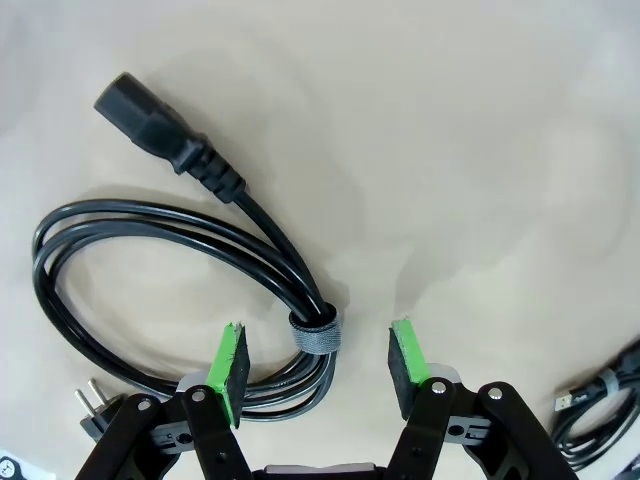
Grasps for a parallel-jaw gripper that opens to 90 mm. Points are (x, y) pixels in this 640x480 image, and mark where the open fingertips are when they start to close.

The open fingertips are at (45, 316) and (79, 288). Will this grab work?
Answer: Yes

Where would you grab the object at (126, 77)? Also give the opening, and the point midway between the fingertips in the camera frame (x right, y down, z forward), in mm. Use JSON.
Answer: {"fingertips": [[84, 163], [152, 265]], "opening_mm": 56, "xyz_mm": [-89, -14, 142]}

